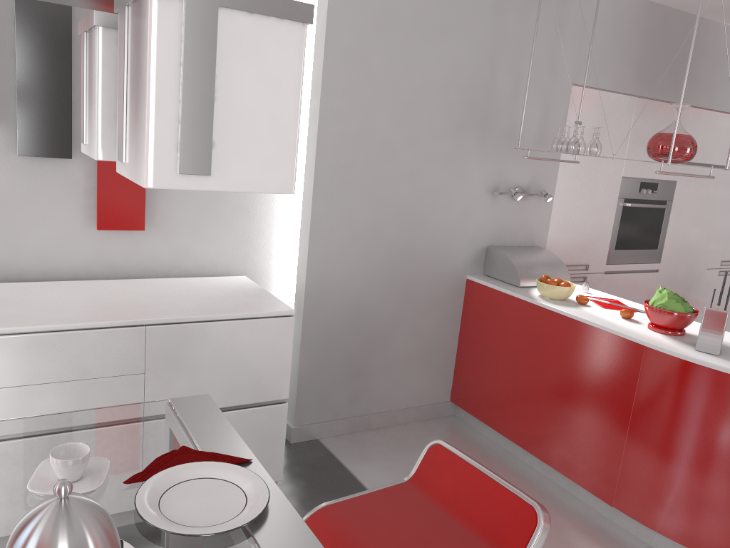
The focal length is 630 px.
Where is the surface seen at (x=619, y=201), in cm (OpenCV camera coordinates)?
(170, -48, 423)

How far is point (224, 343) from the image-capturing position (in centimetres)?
251

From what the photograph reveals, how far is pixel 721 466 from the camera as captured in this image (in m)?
2.49

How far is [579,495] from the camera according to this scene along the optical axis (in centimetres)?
307

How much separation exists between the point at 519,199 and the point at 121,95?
335 cm

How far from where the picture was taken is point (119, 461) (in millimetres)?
1147

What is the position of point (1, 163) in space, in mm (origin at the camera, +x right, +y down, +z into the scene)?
(-1477, -448, 2570)

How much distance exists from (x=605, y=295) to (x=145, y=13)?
11.4 feet

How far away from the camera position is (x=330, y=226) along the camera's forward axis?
316cm

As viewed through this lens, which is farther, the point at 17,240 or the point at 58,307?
the point at 17,240

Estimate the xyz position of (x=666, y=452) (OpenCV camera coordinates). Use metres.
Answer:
(1.26, 0.75, 2.64)

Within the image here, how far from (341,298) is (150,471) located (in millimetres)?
2206

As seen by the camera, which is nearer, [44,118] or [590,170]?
[44,118]

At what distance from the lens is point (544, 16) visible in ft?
11.6

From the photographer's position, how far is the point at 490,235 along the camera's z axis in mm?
3712

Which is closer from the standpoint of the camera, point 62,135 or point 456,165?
point 62,135

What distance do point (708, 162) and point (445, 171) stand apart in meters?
2.40

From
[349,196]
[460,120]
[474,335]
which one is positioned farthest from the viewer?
[474,335]

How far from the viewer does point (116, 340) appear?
7.52ft

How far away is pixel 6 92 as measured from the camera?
252cm

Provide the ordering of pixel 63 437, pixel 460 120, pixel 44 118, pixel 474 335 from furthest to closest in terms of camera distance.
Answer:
pixel 474 335 → pixel 460 120 → pixel 44 118 → pixel 63 437

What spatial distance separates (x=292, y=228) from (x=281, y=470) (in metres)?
1.21

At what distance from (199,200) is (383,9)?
127cm
